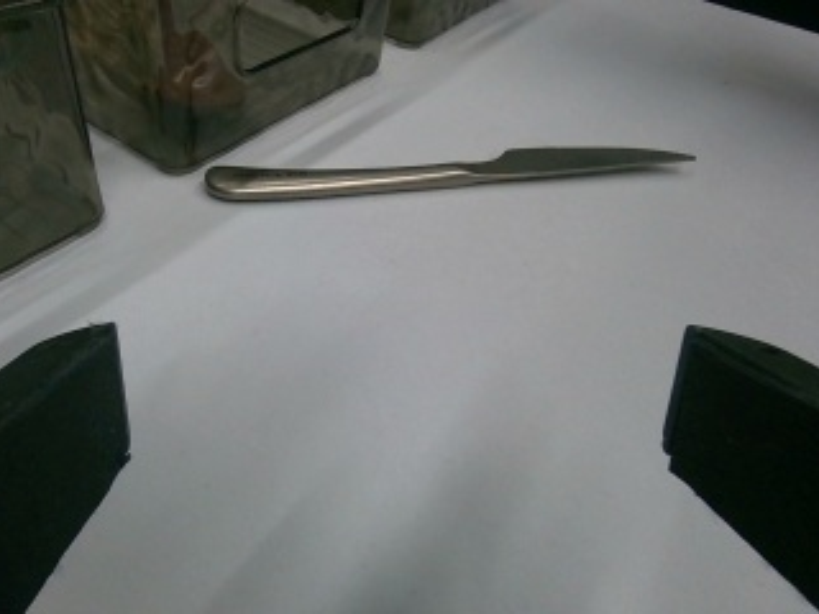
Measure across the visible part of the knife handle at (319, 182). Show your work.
True size ≈ 11.8 cm
Edges: (206, 184), (482, 181)
Size in the image = sqrt((482 - 206)^2 + (184 - 181)^2) = 276 px
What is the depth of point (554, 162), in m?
0.260
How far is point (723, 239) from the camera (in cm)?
24.4
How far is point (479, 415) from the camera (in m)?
0.167
